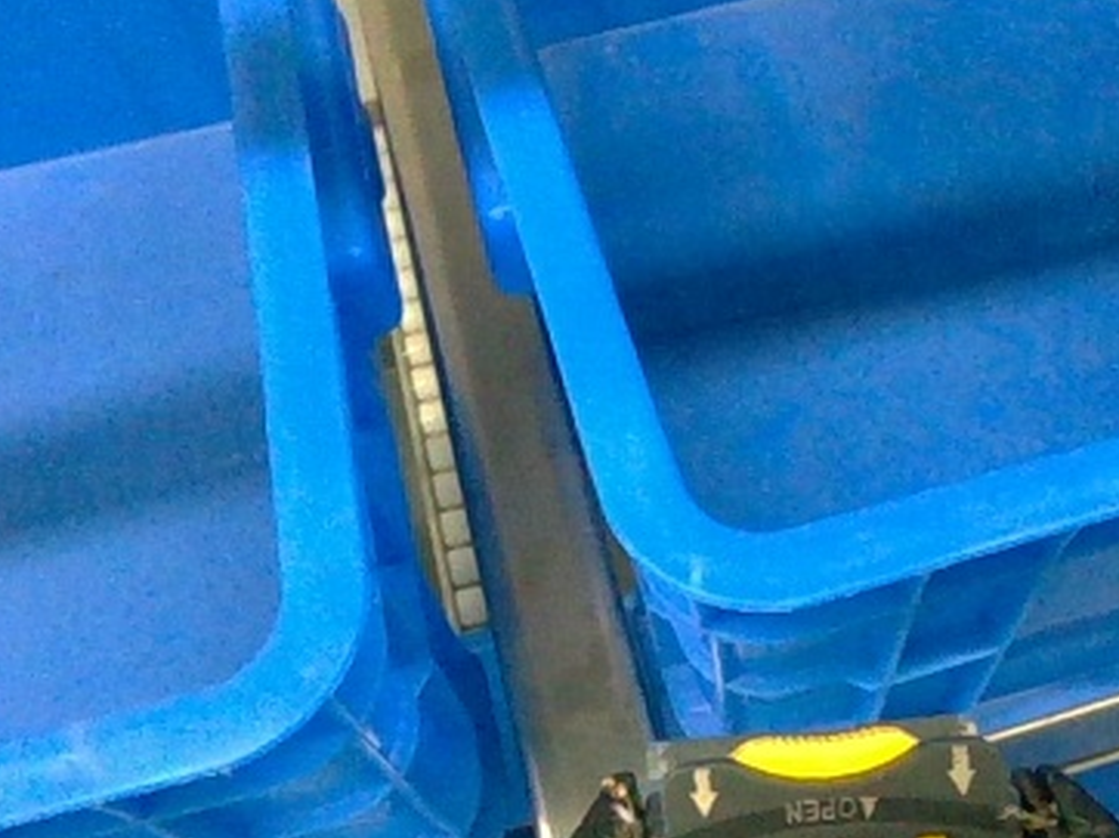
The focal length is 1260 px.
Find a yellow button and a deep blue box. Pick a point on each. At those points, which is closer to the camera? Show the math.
Yellow button: pixel (805, 759), depth: about 8.9 cm
Deep blue box: pixel (97, 691), depth: about 37.9 cm
Comparison: 8.9 < 37.9
Closer: yellow button
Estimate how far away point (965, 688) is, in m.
0.31
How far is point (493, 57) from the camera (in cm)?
26.9
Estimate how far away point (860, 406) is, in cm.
41.7
